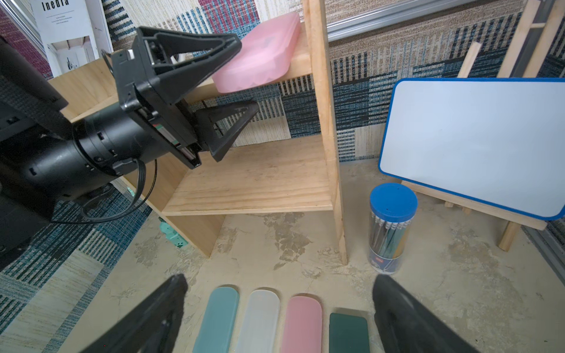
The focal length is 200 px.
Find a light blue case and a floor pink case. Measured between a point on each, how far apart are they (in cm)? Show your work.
Light blue case: at (216, 329), depth: about 44.9 cm
Floor pink case: at (303, 322), depth: about 41.6 cm
Gap in the image plane: about 19.6 cm
Depth gap = 44.9 - 41.6 = 3.3 cm
Total distance = sqrt(gap in the image plane^2 + depth gap^2) = sqrt(19.6^2 + 3.3^2) = 19.9 cm
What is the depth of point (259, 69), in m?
0.181
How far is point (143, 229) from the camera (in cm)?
74.6
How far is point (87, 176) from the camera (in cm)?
18.0
